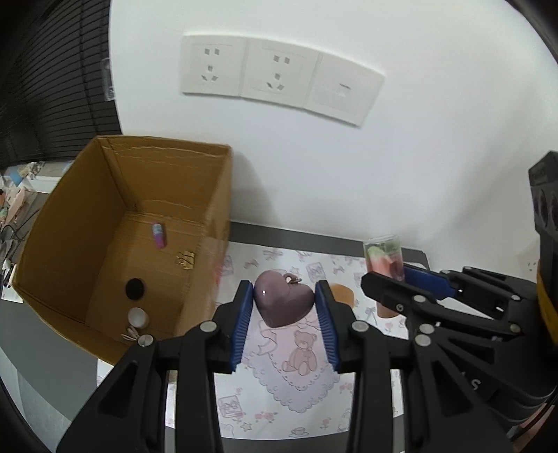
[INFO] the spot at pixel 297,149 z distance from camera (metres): 0.298
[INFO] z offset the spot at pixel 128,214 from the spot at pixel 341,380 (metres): 0.070
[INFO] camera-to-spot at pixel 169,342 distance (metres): 0.070
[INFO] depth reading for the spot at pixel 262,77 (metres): 0.201
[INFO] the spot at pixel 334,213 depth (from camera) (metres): 0.422
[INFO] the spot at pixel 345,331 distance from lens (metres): 0.074
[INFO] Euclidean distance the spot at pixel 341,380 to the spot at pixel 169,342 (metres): 0.367
